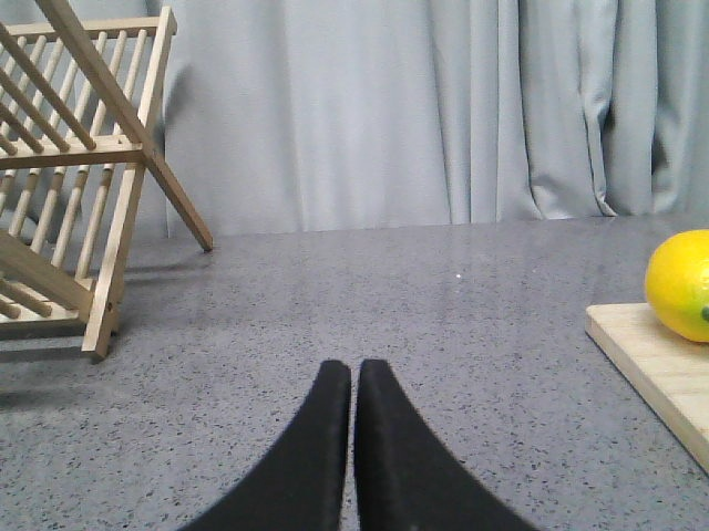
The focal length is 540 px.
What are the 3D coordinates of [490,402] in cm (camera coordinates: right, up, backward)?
(7.8, -9.2, -31.7)

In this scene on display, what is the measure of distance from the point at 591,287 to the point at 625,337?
0.143 metres

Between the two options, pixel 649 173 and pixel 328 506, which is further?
pixel 649 173

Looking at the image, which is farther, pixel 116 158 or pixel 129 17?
pixel 129 17

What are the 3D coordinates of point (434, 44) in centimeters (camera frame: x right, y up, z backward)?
(9.8, 24.4, -67.3)

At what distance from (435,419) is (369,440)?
0.755ft

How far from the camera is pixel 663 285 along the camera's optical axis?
0.322 m

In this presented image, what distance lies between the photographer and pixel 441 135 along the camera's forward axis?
700 mm

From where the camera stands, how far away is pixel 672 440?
0.274 m

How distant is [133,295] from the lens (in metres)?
0.532

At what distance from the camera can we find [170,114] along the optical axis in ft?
2.238

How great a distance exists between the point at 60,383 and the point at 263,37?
1.498 feet

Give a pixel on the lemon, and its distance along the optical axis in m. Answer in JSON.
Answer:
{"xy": [684, 283], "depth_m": 0.312}

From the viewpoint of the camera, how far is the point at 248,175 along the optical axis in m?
0.711

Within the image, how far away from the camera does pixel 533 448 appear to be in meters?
0.276

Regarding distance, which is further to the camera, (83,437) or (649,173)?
(649,173)

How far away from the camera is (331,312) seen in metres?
0.459

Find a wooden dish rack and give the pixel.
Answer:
(70,178)

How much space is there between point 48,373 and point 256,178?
1.244 feet
